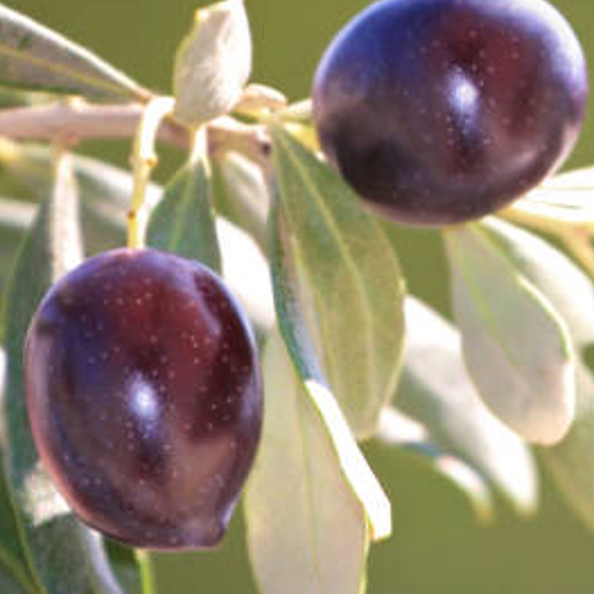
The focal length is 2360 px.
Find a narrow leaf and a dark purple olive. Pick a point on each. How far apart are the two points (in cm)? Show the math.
Narrow leaf: pixel (30, 486), depth ≈ 20.0 cm
Dark purple olive: pixel (145, 396), depth ≈ 17.5 cm
Offset in the image plane ≈ 1.3 cm
Depth offset = 20.0 - 17.5 = 2.5 cm
Total distance = √(offset in the image plane² + depth offset²) = √(1.3² + 2.5²) = 2.8 cm
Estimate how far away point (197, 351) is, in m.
0.176
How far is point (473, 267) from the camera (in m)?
0.210
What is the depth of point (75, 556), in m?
0.196
